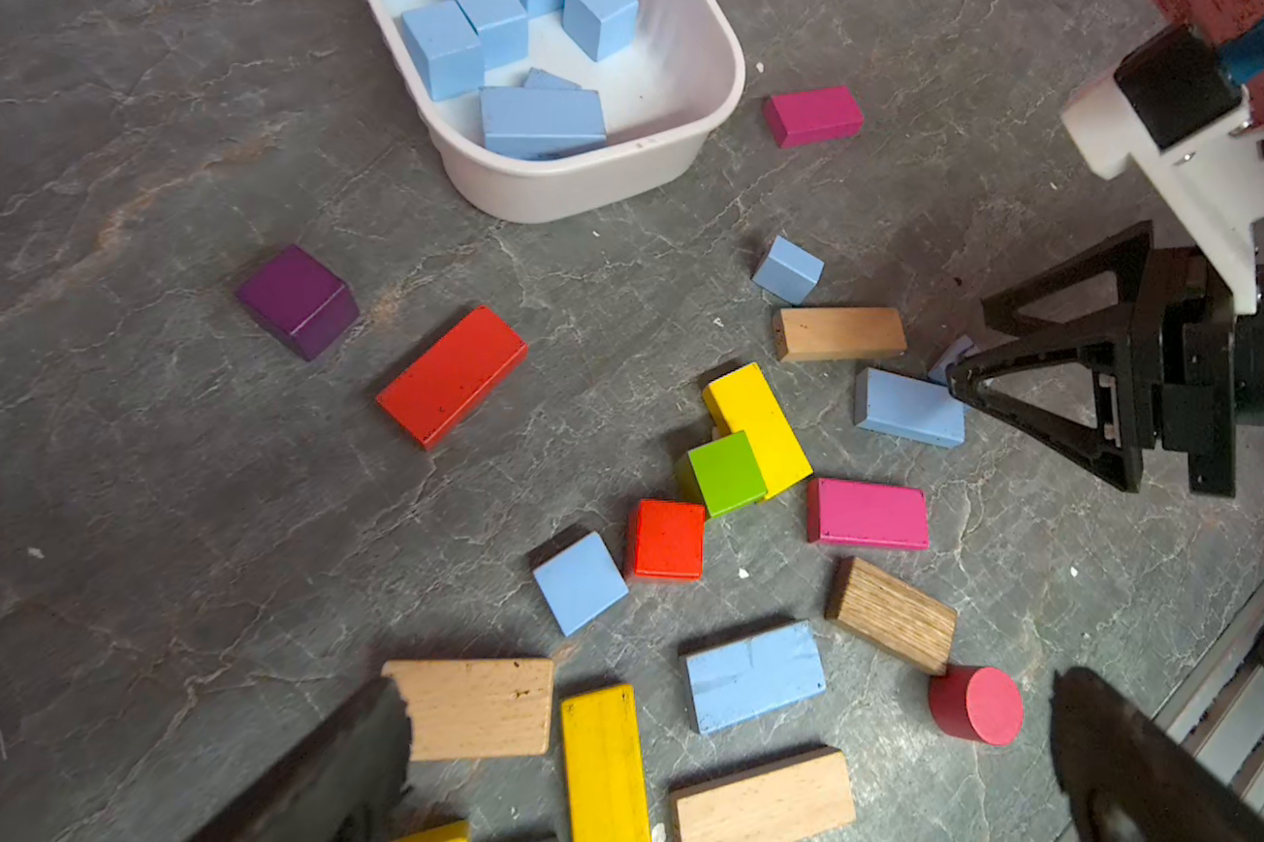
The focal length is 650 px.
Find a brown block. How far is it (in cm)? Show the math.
Location: (889, 612)
Edges: (834, 583), (951, 646)
Size in pixels = √((951 - 834)² + (646 - 583)²) = 133 px
Real size ≈ 6.5 cm
Distance = focal length · real size / size in pixels = 650 · 6.5 / 133 = 31.8 cm
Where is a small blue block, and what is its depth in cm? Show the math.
Location: (760, 672)
Edges: (692, 696), (819, 657)
Size in pixels = √((819 - 692)² + (696 - 657)²) = 133 px
Real size ≈ 5.9 cm
Distance = focal length · real size / size in pixels = 650 · 5.9 / 133 = 28.8 cm
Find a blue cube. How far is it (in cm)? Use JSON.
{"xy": [437, 31], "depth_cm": 33.3}
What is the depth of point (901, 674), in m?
0.32
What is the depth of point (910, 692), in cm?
31.4
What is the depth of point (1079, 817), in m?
0.09
